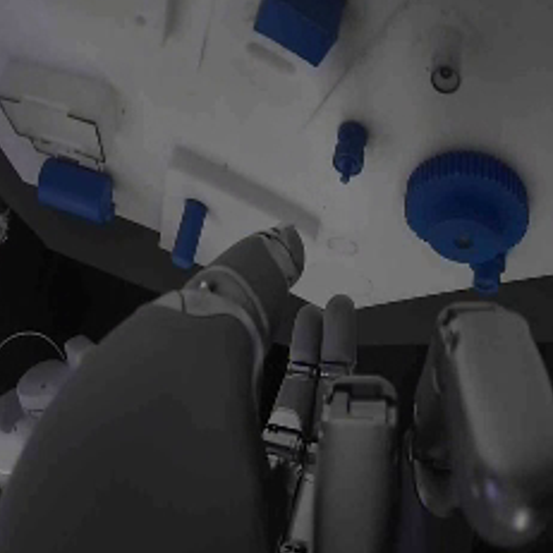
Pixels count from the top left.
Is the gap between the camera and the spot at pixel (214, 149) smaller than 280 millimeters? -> Yes.
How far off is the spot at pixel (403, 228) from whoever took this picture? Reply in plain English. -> Approximately 212 millimeters.
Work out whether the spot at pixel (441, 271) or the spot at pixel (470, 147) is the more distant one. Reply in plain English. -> That's the spot at pixel (441, 271).
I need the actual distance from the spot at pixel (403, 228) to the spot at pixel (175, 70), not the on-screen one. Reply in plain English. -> Somewhere around 155 millimeters.
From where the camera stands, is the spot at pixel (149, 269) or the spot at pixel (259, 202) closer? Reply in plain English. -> the spot at pixel (259, 202)
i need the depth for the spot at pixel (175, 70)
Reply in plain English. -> 144 millimeters from the camera.
